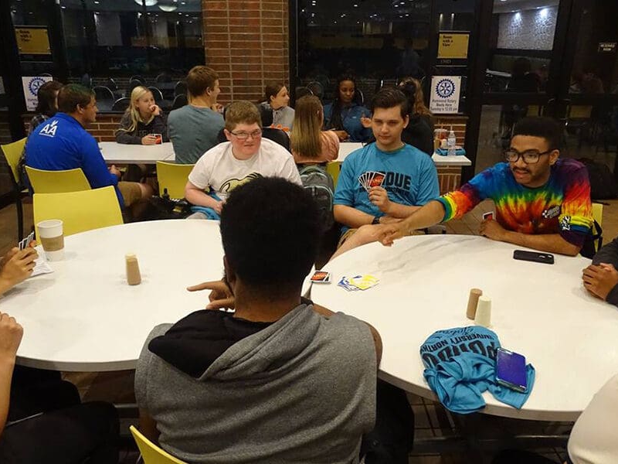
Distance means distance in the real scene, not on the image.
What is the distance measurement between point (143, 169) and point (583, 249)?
3.93m

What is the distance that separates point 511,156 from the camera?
225 centimetres

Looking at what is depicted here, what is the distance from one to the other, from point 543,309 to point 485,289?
212 millimetres

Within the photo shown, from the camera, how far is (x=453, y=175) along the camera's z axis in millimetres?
5796

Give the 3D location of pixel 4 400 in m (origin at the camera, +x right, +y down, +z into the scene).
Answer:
(-0.77, 0.42, 1.31)

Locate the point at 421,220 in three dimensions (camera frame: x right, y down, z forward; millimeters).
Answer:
(519, -55, 2342)

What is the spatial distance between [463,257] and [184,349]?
1.47 meters

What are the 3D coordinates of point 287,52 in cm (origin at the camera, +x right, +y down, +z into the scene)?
(-22, -188, 536)

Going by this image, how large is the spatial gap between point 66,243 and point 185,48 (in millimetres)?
3906

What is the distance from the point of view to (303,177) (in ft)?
10.5

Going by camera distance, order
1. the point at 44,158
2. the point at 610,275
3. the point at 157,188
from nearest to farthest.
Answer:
the point at 610,275 < the point at 44,158 < the point at 157,188

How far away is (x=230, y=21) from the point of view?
5.20 meters

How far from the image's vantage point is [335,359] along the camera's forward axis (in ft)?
3.35

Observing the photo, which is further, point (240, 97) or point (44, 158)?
point (240, 97)

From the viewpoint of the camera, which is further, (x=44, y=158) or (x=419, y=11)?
(x=419, y=11)

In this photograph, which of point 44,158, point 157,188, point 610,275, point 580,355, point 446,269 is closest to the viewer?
point 580,355

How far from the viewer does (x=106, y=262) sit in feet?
6.89

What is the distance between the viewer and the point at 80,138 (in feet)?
10.9

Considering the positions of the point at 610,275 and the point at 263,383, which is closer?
the point at 263,383

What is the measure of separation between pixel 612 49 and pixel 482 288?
4932 millimetres

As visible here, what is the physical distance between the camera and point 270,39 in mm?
5264

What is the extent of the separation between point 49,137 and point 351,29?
358 cm

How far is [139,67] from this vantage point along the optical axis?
18.9 ft
